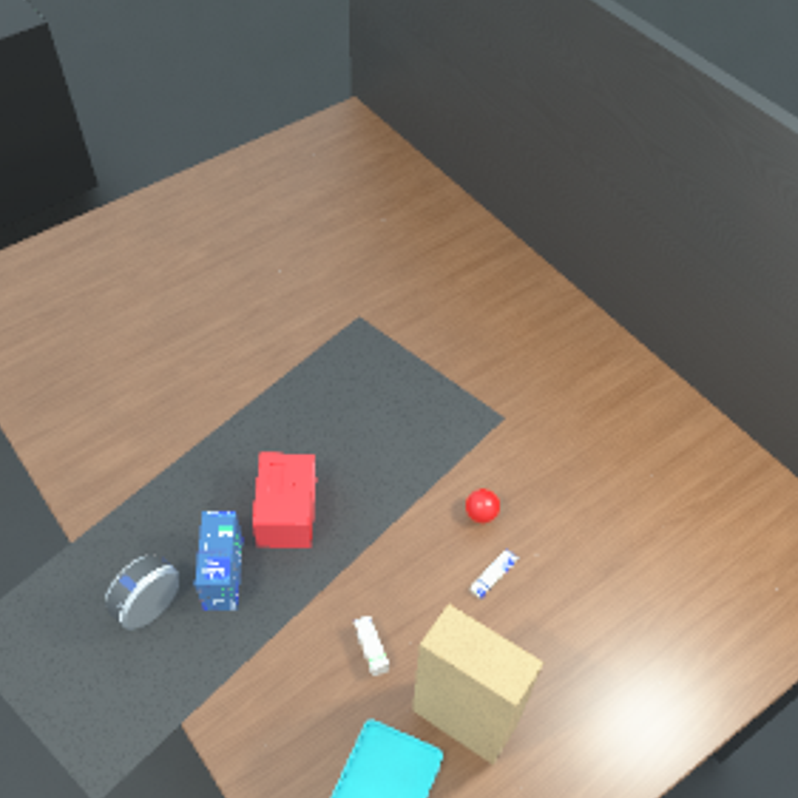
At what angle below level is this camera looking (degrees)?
52

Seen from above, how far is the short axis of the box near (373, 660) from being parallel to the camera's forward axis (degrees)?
69

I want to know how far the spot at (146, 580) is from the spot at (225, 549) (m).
0.095

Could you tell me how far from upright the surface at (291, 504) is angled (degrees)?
88

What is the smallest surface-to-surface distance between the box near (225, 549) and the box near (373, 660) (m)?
0.140

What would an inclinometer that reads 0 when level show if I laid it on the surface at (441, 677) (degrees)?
89

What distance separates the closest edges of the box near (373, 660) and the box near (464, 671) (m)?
0.047

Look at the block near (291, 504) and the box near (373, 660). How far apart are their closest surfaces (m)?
0.119

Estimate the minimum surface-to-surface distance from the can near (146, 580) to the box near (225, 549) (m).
0.026

